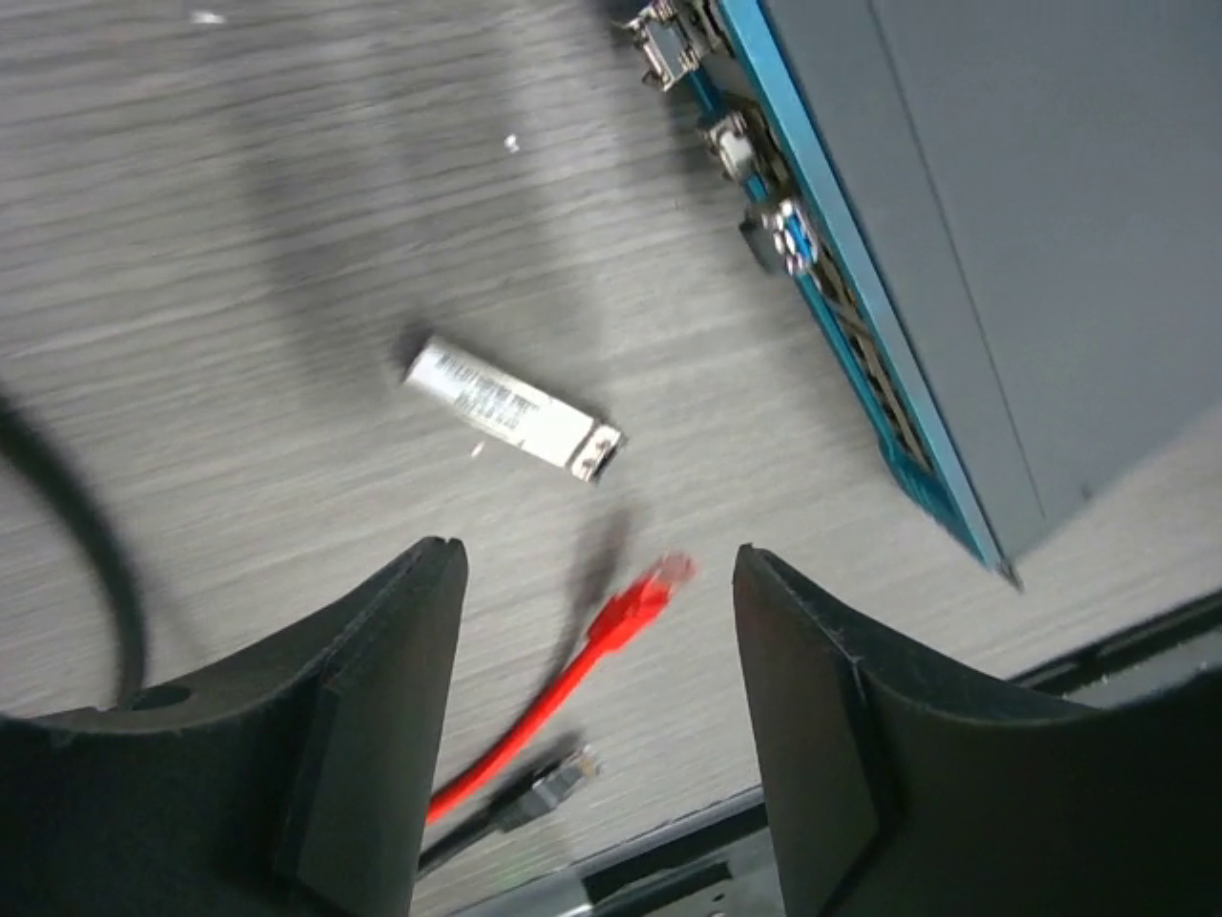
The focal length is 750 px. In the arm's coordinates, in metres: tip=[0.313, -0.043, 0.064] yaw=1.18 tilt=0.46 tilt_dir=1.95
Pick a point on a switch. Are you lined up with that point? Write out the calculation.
Switch: pixel (993, 211)
Going straight down, the gripper lands at: (536, 444)
Error right in the image ≈ 0.088 m
Error up in the image ≈ 0.058 m
Image right, in the arm's axes = (cos(yaw), sin(yaw)) = (cos(1.18), sin(1.18)) = (0.381, 0.925)
Image up, in the arm's axes = (-sin(yaw), cos(yaw)) = (-0.925, 0.381)
Move = error right × image right + error up × image up = 0.088 × (0.381, 0.925) + 0.058 × (-0.925, 0.381) = (-0.020, 0.103) m
Goal = tip + move = (0.313, -0.043) + (-0.020, 0.103) = (0.293, 0.060) m
Length of the move = √((-0.020)² + 0.103²) = 0.105 m
Lined up (within 0.02 m)? 0.105 ≥ 0.02, so no
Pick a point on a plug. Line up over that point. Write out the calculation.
Plug: pixel (512, 407)
Going straight down, the gripper lands at: (536, 444)
Error right in the image ≈ -0.005 m
Error up in the image ≈ 0.011 m
Image right, in the arm's axes = (cos(yaw), sin(yaw)) = (cos(1.18), sin(1.18)) = (0.381, 0.925)
Image up, in the arm's axes = (-sin(yaw), cos(yaw)) = (-0.925, 0.381)
Move = error right × image right + error up × image up = -0.005 × (0.381, 0.925) + 0.011 × (-0.925, 0.381) = (-0.012, 0.000) m
Goal = tip + move = (0.313, -0.043) + (-0.012, 0.000) = (0.301, -0.043) m
Length of the move = √((-0.012)² + 0.000²) = 0.012 m
Already lined up (within 0.02 m)? 0.012 < 0.02, so yes
